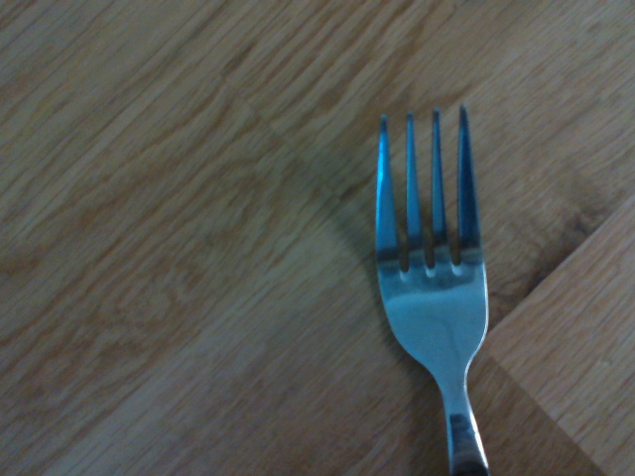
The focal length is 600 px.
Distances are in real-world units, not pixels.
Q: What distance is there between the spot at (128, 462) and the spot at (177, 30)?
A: 11.6 cm
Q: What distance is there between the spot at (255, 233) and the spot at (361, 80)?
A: 5.2 cm
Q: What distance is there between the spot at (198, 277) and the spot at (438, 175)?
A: 6.8 cm
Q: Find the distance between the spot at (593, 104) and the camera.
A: 16.5 cm
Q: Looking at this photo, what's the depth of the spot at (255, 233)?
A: 15.9 cm
